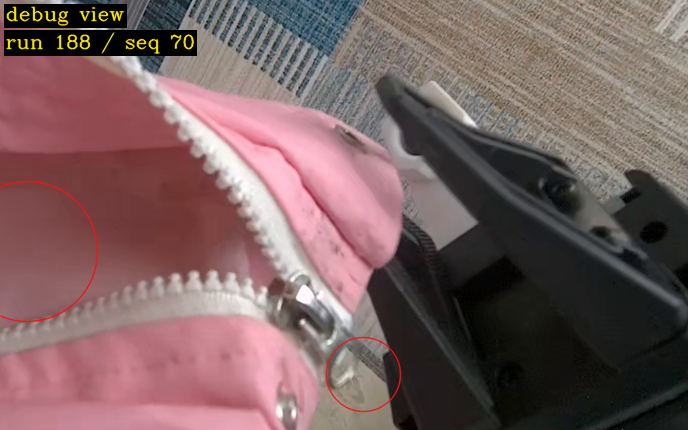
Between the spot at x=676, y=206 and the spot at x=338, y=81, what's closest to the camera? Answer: That would be the spot at x=676, y=206.
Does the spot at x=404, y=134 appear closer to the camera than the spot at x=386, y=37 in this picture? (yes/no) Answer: Yes
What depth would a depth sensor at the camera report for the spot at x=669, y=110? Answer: About 22.0 in from the camera.
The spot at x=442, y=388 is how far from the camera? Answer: Depth: 5.5 in.
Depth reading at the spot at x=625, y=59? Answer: The spot at x=625, y=59 sits about 22.2 in away.
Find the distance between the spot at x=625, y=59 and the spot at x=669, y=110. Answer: Somewhere around 2.5 in.
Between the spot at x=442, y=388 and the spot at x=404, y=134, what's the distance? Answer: Estimated: 2.5 in.
